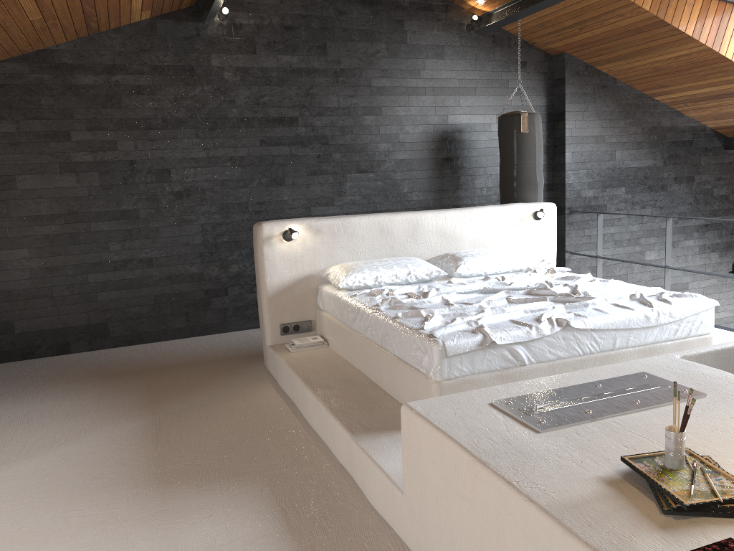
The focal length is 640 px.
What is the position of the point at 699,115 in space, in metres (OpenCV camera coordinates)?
(3.91, -1.86, 7.48)

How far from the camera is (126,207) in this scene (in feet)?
18.3

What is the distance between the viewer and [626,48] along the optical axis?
6364 mm

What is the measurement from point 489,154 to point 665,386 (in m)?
4.86

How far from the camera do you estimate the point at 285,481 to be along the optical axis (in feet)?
9.92

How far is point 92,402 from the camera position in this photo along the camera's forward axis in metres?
4.28

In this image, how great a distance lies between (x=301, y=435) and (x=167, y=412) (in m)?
1.01

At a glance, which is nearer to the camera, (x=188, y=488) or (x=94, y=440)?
(x=188, y=488)

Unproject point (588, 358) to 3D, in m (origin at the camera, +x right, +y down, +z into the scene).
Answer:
(1.16, 0.44, 3.31)

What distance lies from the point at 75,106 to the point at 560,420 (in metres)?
4.84

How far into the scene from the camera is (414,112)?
6.52 m

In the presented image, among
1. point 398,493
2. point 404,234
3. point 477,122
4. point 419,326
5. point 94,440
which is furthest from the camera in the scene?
point 477,122

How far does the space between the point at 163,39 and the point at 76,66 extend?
755 millimetres

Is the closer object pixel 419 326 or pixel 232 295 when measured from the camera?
pixel 419 326

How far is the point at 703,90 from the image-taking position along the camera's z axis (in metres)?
6.77

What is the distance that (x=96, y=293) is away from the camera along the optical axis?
5.58 m

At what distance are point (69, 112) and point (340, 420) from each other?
3790 millimetres

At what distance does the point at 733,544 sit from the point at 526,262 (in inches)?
142

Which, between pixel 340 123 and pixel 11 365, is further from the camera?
pixel 340 123

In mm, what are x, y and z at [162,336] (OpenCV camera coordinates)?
(-1878, 575, 5834)

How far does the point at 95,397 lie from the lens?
4.37 metres

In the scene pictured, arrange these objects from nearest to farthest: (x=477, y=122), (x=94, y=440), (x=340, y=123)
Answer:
1. (x=94, y=440)
2. (x=340, y=123)
3. (x=477, y=122)

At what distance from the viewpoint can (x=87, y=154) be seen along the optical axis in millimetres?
5410
